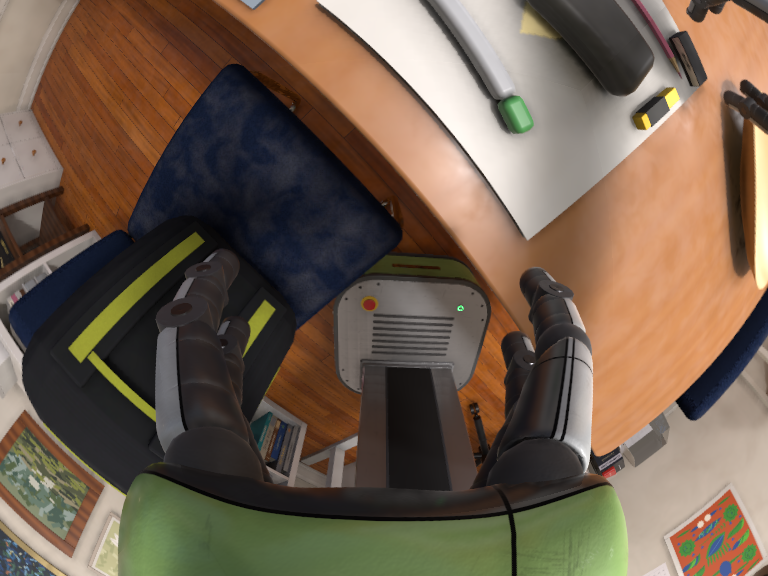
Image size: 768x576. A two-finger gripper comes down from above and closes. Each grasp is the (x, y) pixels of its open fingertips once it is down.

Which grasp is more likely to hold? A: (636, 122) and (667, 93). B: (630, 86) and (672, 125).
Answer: B

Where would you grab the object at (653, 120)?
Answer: [[645, 88], [661, 126]]

